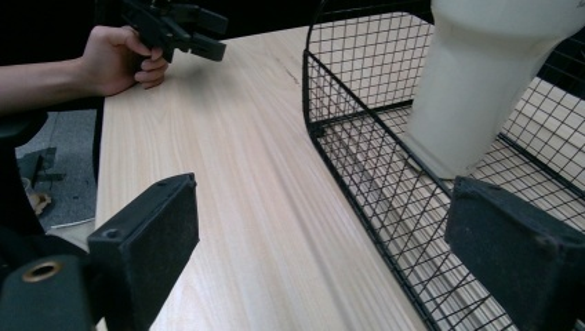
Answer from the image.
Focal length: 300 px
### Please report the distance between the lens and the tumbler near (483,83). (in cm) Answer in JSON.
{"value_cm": 21.7}

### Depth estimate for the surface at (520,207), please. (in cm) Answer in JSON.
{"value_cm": 7.3}

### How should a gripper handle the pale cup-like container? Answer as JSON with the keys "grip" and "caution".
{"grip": "close the jaws gently around its sides and keep it upright", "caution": "lift it straight up so it clears the mesh sides"}

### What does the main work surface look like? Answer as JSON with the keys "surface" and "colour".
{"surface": "wood-grain tabletop", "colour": "light tan"}

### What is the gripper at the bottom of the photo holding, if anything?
Nothing; its jaws are open.

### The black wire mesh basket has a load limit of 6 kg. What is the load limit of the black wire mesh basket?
6 kg

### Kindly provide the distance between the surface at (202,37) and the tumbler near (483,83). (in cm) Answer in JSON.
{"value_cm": 30.5}

